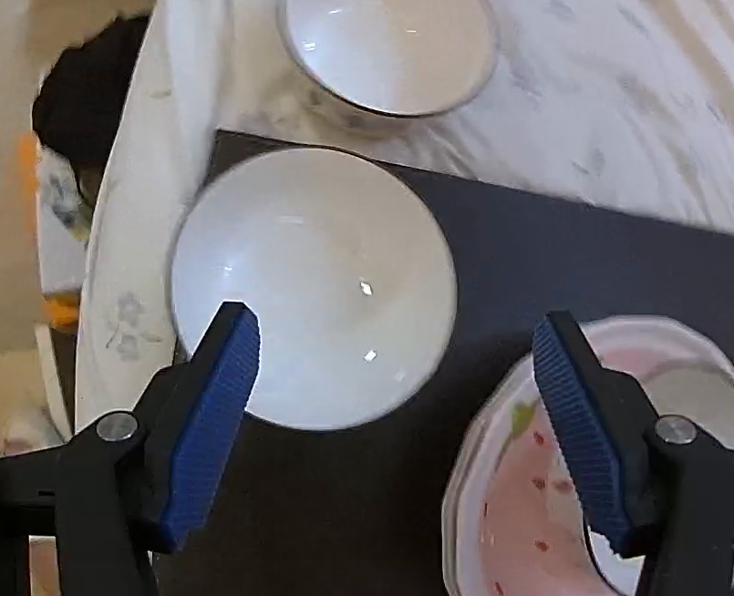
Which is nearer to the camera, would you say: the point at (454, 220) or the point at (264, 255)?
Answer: point at (264, 255)
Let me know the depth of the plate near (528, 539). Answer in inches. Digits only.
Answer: 10.1
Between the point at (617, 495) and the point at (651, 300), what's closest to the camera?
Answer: point at (617, 495)
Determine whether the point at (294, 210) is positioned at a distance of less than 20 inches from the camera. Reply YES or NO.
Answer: YES
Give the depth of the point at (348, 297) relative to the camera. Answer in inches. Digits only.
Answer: 10.3
